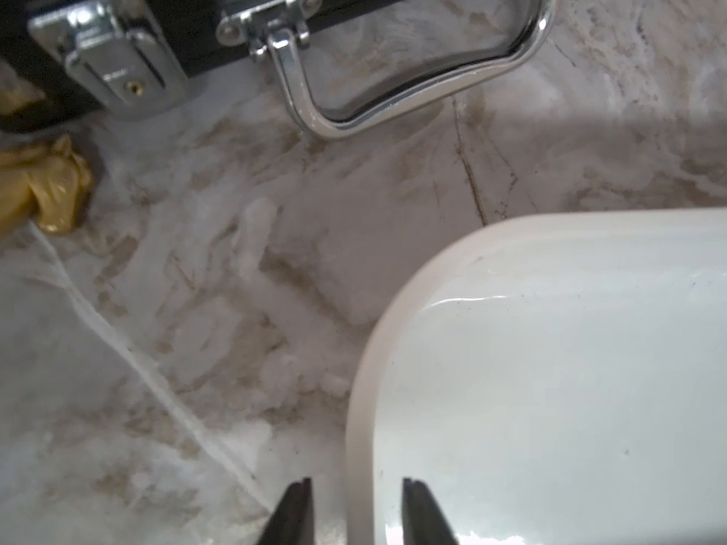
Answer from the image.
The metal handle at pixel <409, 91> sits 14.8cm from the camera.
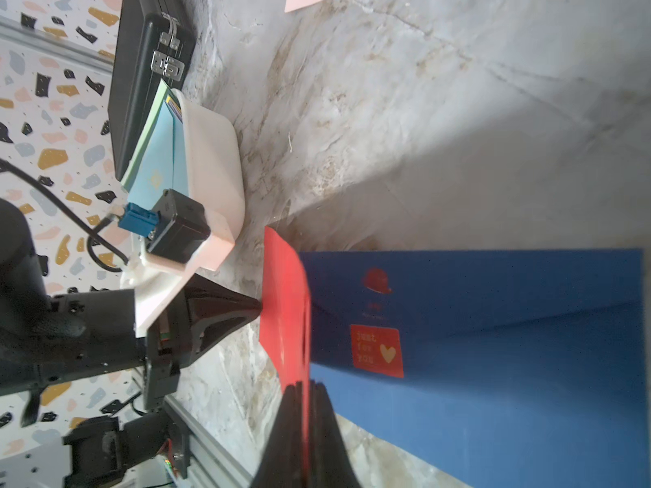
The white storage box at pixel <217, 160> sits 26.1cm from the camera.
